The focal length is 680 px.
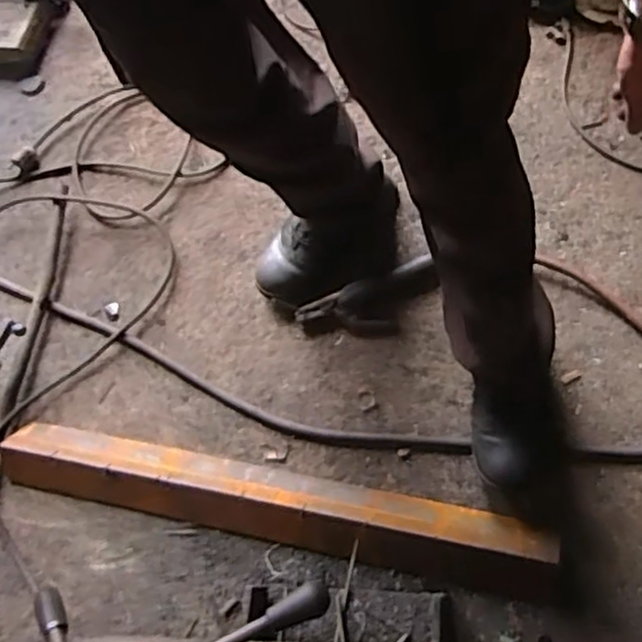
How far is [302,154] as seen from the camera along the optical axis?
896 mm

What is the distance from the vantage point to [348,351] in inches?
42.43

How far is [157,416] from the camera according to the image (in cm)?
110.6

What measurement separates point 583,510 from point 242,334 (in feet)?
1.91

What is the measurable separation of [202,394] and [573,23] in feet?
2.97

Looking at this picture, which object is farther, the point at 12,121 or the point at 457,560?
the point at 12,121

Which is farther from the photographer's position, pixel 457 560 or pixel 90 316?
pixel 90 316

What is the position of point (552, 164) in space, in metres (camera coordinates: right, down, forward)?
(0.388, -0.262, 1.093)

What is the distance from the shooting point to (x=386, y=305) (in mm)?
1093

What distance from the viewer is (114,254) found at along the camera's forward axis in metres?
1.23

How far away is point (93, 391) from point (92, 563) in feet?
0.85

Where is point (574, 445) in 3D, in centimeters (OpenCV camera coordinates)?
(35.9, 17.6, 93.0)

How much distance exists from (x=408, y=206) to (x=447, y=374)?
0.29 meters

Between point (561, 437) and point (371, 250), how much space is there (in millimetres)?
414

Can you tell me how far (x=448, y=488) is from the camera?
3.171 ft

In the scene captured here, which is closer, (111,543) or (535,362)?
(535,362)

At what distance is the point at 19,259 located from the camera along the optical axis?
1287 millimetres

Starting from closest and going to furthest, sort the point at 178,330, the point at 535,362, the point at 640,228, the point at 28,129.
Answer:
the point at 535,362, the point at 640,228, the point at 178,330, the point at 28,129

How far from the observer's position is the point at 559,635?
855 millimetres

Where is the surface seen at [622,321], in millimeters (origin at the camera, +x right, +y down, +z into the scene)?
(451, 2, 970)

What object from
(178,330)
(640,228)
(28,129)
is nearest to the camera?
(640,228)

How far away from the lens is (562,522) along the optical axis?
0.90 m

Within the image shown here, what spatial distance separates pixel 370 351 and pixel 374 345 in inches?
0.46
